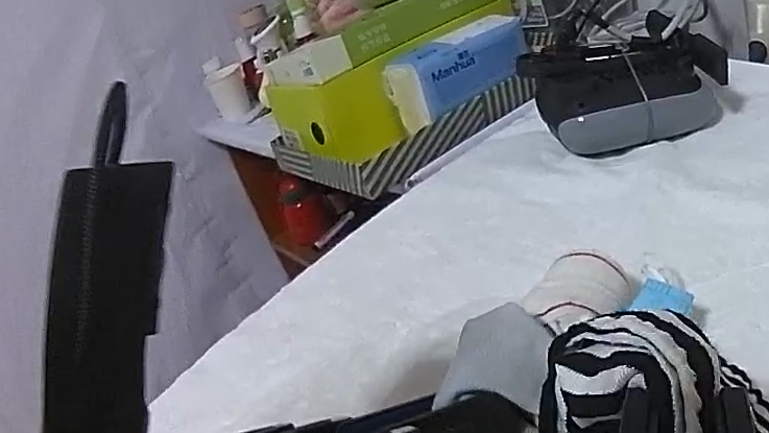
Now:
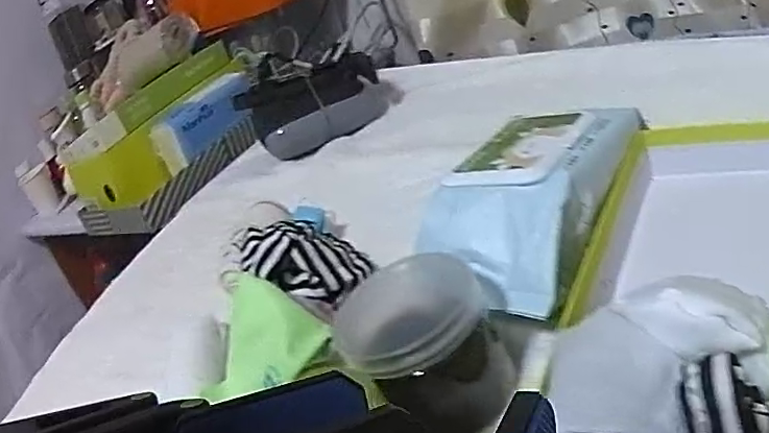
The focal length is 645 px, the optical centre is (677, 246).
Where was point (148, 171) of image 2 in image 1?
[375, 120]
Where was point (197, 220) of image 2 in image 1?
[446, 214]
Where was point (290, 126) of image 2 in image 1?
[598, 116]
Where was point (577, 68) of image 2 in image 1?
out of view
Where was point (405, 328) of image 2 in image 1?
out of view
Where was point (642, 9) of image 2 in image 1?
out of view
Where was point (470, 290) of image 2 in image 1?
out of view
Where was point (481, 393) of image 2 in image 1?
out of view
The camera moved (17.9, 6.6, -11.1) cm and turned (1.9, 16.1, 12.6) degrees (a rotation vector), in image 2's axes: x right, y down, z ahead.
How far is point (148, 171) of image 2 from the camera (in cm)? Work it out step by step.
In image 1: (375, 120)
Lens distortion: too large to triangulate
Estimated depth ≈ 57.7 cm
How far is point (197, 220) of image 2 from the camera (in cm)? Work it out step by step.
In image 1: (446, 214)
Lens distortion: too large to triangulate
Estimated depth ≈ 50.4 cm
